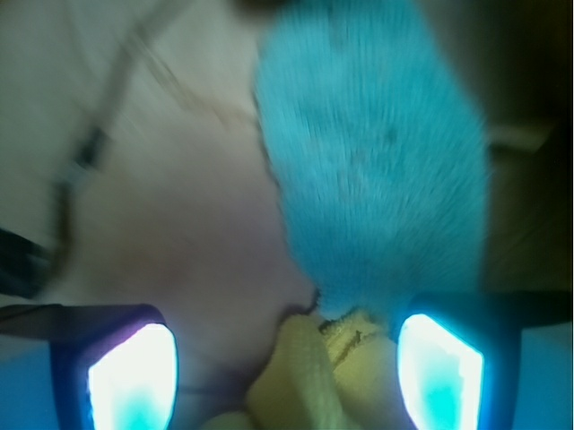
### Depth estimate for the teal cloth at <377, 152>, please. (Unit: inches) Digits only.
3.9

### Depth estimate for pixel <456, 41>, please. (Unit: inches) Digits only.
3.7

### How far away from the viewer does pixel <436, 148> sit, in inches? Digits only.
3.8

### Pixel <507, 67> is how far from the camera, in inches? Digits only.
3.8

